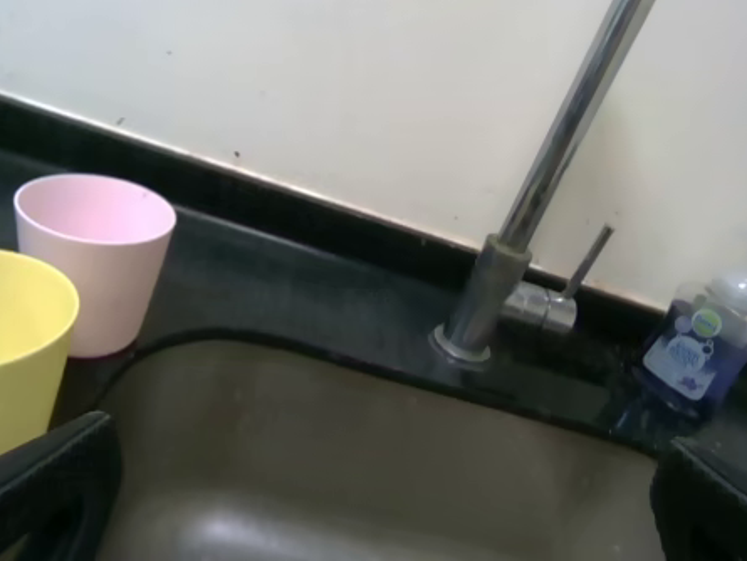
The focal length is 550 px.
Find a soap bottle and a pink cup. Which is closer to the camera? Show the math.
Soap bottle: at (700, 351), depth ~ 44.2 cm
Pink cup: at (96, 259), depth ~ 27.7 cm
Depths: 27.7 < 44.2
Closer to the camera: pink cup
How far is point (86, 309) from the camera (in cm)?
28.9
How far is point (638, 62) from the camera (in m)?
0.433
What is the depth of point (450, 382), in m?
0.394
